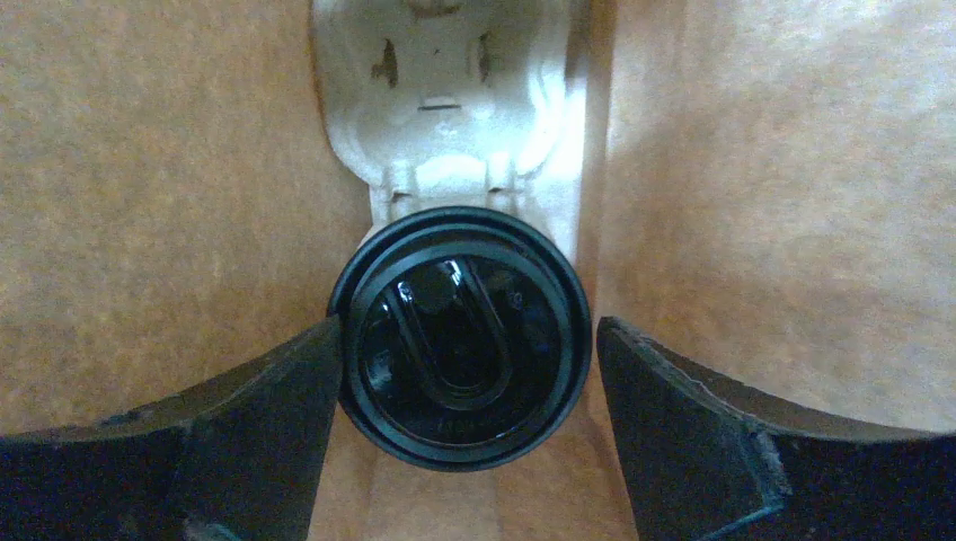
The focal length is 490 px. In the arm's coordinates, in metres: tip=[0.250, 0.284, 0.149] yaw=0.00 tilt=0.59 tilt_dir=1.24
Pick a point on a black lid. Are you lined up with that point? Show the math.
Black lid: pixel (459, 303)
Where the gripper would land: (470, 326)
Offset right in the picture: about -0.003 m
Offset up in the picture: about 0.007 m
Picture right, in the arm's axes = (cos(yaw), sin(yaw)) = (cos(0.00), sin(0.00)) = (1.000, 0.000)
Picture up, in the arm's axes = (-sin(yaw), cos(yaw)) = (0.000, 1.000)
Move = offset right * picture right + offset up * picture up = -0.003 * (1.000, 0.000) + 0.007 * (0.000, 1.000) = (-0.003, 0.007) m
New position = tip + move = (0.250, 0.284) + (-0.003, 0.007) = (0.247, 0.291) m
Length of the move = sqrt((-0.003)^2 + 0.007^2) = 0.008 m
Lined up (within 0.02 m)? 0.008 < 0.02, so yes
